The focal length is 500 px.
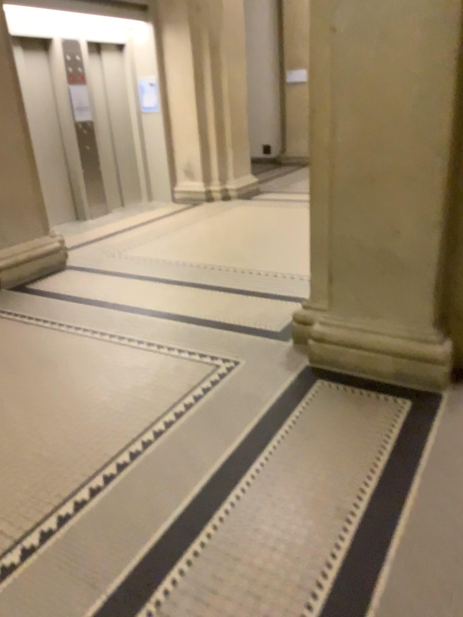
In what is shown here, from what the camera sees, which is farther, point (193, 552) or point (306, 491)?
point (306, 491)

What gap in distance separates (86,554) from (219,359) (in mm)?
1396

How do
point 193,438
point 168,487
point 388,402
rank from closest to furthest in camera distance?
point 168,487 → point 193,438 → point 388,402

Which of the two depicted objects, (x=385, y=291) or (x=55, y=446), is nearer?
(x=55, y=446)

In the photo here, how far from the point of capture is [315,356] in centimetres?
273

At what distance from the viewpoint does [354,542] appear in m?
1.65

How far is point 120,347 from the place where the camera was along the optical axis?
314cm

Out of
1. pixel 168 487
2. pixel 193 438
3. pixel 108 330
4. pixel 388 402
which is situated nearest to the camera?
pixel 168 487

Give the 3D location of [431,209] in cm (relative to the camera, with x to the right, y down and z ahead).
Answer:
(90, -41, 225)

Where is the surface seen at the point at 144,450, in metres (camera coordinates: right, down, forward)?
(-0.37, 0.64, 2.17)

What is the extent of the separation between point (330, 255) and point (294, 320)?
1.60 feet

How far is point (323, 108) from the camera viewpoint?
2.48 m

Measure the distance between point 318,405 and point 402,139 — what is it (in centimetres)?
127

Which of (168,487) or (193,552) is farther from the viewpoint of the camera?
(168,487)

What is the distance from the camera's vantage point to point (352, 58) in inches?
87.1

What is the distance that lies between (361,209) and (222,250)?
2.61 meters

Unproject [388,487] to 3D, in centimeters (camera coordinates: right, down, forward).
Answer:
(59, 69, 188)

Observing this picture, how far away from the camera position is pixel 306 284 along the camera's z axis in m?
3.89

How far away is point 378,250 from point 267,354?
2.93ft

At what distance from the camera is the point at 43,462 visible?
7.03ft

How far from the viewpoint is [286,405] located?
2.43 m

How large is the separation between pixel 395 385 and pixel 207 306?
155cm

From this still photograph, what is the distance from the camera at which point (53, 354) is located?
10.2ft
